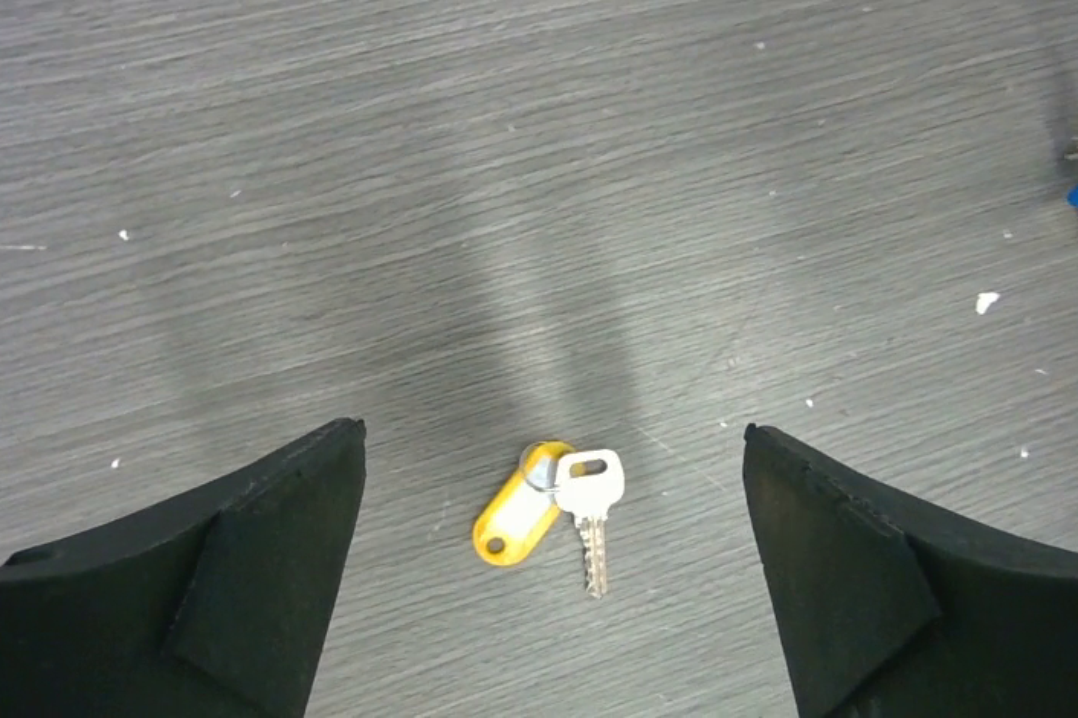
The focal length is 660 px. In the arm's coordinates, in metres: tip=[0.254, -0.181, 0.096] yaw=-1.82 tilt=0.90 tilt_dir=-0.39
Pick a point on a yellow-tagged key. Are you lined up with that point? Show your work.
Yellow-tagged key: at (512, 526)
Spot straight below the gripper: (516, 410)
Gap right in the image ≈ -0.003 m
Gap up in the image ≈ -0.039 m
Image right, in the arm's axes = (cos(yaw), sin(yaw)) = (cos(-1.82), sin(-1.82)) = (-0.247, -0.969)
Image up, in the arm's axes = (-sin(yaw), cos(yaw)) = (0.969, -0.247)
Move = gap right × image right + gap up × image up = -0.003 × (-0.247, -0.969) + (-0.039) × (0.969, -0.247) = (-0.037, 0.013) m
New position = tip + move = (0.254, -0.181) + (-0.037, 0.013) = (0.217, -0.168) m
Distance to move = √((-0.037)² + 0.013²) = 0.039 m
Lined up (within 0.02 m)? 0.039 ≥ 0.02, so no
